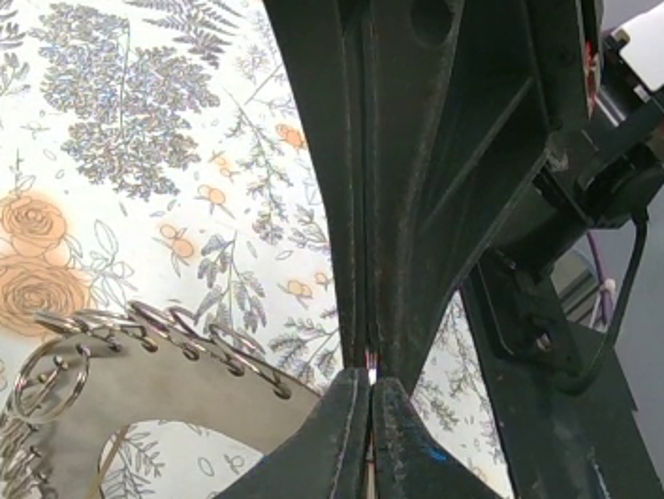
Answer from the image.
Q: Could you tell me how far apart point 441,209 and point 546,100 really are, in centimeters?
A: 4.0 cm
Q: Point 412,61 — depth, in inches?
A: 5.5 in
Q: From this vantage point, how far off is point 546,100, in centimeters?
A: 17.4 cm
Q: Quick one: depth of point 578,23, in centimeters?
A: 15.8 cm
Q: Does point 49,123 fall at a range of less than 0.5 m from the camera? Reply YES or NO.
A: YES
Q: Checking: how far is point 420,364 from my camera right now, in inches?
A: 6.4 in
